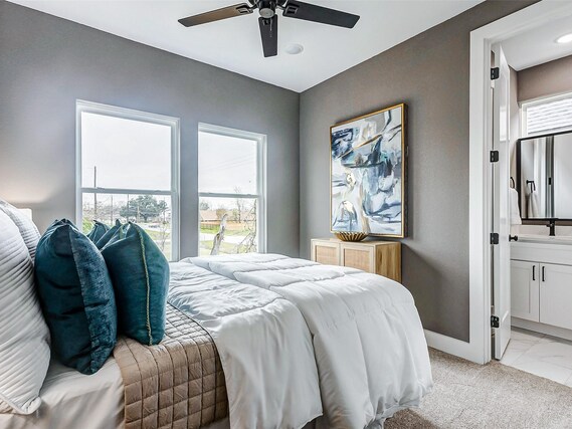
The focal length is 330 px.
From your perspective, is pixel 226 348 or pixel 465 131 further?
pixel 465 131

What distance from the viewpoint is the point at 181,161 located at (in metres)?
3.34

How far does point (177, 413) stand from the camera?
1.06 meters

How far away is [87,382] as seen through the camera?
95cm

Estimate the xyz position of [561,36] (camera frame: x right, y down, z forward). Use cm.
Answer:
(251, -162, 300)

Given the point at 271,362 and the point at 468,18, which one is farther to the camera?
the point at 468,18

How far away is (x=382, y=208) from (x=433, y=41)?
5.04ft

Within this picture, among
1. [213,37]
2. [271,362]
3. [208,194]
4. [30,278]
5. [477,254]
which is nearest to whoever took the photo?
[30,278]

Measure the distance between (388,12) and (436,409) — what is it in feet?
9.40

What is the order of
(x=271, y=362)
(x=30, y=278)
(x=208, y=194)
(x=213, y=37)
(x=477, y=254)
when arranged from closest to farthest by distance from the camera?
(x=30, y=278)
(x=271, y=362)
(x=477, y=254)
(x=213, y=37)
(x=208, y=194)

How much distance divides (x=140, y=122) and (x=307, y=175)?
6.76 feet

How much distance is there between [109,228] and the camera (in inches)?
67.6

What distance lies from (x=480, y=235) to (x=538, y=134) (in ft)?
6.50

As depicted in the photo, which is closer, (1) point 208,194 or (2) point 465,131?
(2) point 465,131

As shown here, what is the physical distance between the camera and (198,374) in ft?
3.65

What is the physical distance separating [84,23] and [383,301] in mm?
3247

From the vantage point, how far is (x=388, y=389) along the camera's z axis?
154cm

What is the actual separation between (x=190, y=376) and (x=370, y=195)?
270 centimetres

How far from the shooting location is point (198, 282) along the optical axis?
1.84 meters

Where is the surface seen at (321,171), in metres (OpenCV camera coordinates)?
(0.44, -0.54, 4.06)

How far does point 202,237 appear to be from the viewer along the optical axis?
3552 mm

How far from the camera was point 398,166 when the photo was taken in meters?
3.11

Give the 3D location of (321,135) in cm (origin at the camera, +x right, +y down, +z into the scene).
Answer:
(44, -99, 407)
